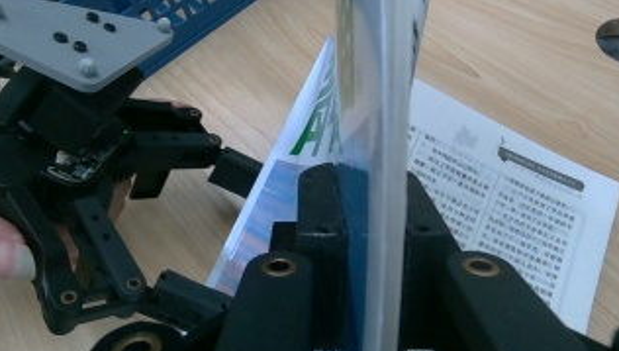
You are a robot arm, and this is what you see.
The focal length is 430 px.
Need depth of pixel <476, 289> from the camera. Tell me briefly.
It's 6.7 cm away.
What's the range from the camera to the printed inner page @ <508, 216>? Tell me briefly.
Looks like 26.1 cm.
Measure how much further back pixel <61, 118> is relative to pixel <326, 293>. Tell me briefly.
The gap is 8.3 cm.
